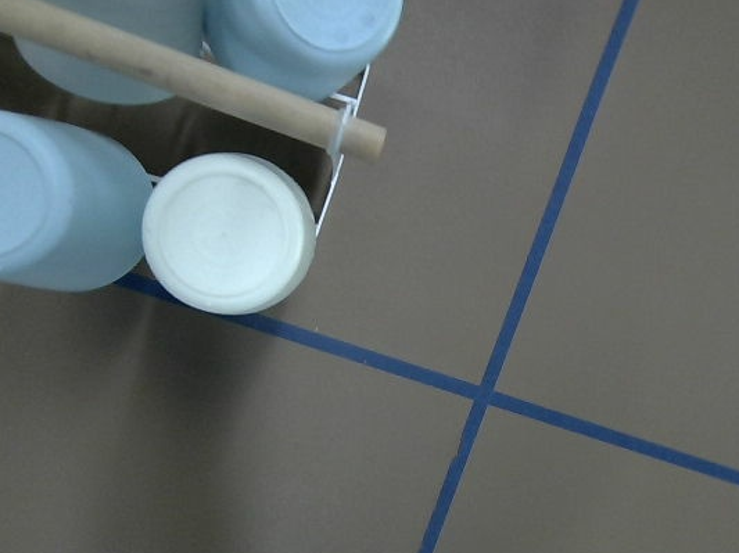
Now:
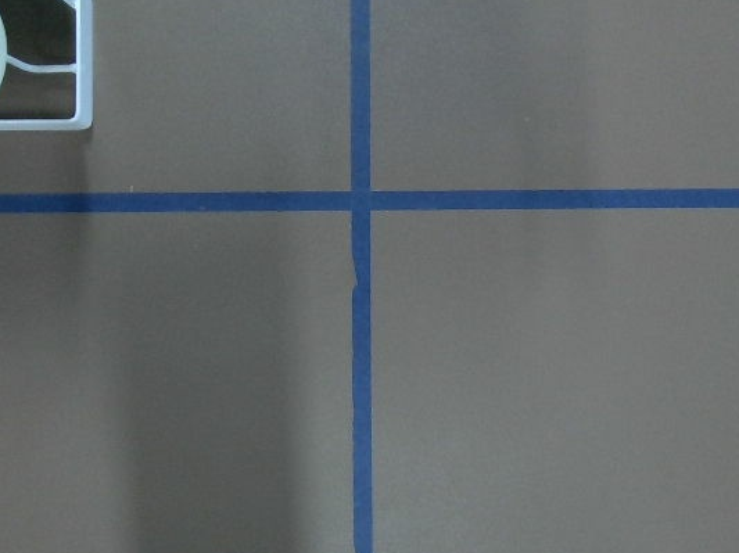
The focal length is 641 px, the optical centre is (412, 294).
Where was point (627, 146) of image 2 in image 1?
[680, 418]
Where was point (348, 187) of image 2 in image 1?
[478, 383]
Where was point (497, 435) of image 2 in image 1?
out of view
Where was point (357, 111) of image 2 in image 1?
[506, 328]
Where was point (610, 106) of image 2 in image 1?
[680, 386]
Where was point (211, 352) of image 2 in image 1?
[331, 471]
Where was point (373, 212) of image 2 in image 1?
[489, 406]
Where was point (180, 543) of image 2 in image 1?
out of view
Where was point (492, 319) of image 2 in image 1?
[543, 510]
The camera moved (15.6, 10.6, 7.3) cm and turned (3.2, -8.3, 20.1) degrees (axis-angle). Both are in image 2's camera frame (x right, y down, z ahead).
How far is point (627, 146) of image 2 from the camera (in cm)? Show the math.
Match in image 1: (680, 418)
Lens distortion: small
Corrected for the turn = (680, 418) rotated by (-3.2, 8.3, -20.1) degrees = (834, 340)
Disparity in x = 834 - 627 = 207 px
Pixels from centre = 834 - 412 = 422 px
Depth = (focal length * move right - pixels from centre * move ahead) / disparity = (641 * 15.6 - 422 * 7.3) / 207 = (9999.6 - 3080.6) / 207 = 6919 / 207 = 33.4 cm
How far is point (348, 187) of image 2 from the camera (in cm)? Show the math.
Match in image 1: (478, 383)
Lens distortion: small
Corrected for the turn = (478, 383) rotated by (-3.2, 8.3, -20.1) degrees = (607, 376)
Disparity in x = 607 - 348 = 259 px
Pixels from centre = 607 - 412 = 195 px
Depth = (focal length * move right - pixels from centre * move ahead) / disparity = (641 * 15.6 - 195 * 7.3) / 259 = (9999.6 - 1423.5) / 259 = 8576.1 / 259 = 33.1 cm
